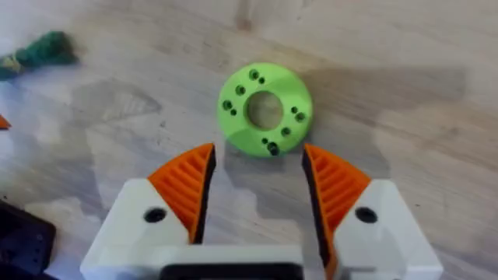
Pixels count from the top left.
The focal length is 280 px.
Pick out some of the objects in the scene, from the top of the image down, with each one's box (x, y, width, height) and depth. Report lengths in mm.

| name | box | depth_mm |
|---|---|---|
| green string bundle | [0, 31, 77, 50] | 297 |
| green plastic ring | [217, 63, 96, 94] | 273 |
| black plastic part | [267, 142, 12, 14] | 273 |
| black plastic part | [0, 201, 55, 78] | 338 |

